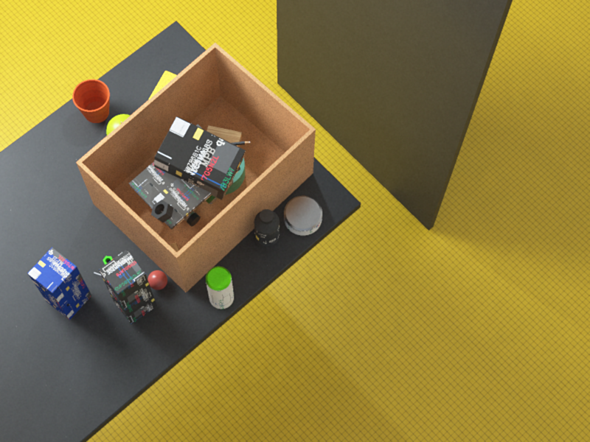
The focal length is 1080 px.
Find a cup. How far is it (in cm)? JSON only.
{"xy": [92, 99], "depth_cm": 250.8}
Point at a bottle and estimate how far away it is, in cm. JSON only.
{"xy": [267, 227], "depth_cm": 230.8}
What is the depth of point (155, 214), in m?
2.23
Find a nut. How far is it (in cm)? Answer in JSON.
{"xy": [158, 210], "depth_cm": 224.4}
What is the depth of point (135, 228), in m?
2.25
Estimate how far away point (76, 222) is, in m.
2.40
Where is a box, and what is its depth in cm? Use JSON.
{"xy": [128, 286], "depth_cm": 213.2}
